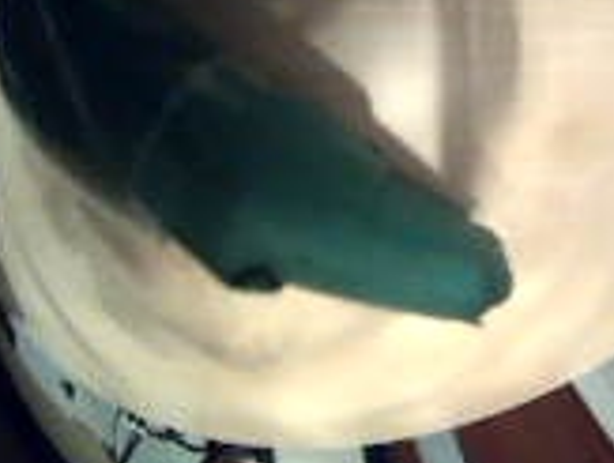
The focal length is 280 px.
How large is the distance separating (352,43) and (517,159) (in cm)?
5.3

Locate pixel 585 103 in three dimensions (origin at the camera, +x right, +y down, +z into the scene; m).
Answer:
(0.072, -0.031, 0.044)

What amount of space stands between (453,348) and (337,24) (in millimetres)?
136

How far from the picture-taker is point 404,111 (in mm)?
56

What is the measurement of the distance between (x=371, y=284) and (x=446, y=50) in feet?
0.16

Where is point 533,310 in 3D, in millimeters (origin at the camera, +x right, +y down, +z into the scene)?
(95, 45, 105)

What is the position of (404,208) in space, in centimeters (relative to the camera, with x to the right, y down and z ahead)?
(1.5, -0.3, 4.5)

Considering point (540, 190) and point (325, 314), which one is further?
point (325, 314)

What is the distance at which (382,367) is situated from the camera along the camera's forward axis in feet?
0.44

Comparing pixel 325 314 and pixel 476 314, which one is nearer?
pixel 476 314

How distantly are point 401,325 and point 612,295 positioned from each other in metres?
0.13

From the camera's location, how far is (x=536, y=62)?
42mm

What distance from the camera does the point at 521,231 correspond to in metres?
0.07

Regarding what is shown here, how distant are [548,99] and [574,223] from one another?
0.178ft

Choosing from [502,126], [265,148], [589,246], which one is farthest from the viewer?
[589,246]

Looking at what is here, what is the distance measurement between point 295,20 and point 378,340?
114 millimetres

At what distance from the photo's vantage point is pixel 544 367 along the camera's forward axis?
150 mm

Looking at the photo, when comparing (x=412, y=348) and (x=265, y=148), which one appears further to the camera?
(x=412, y=348)

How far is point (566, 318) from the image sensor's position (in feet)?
0.37

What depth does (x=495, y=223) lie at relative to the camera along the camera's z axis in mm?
74

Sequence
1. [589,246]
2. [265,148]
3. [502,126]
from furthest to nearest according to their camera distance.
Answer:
[589,246], [502,126], [265,148]

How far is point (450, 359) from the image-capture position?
0.13 meters

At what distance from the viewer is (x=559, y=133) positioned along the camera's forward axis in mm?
52
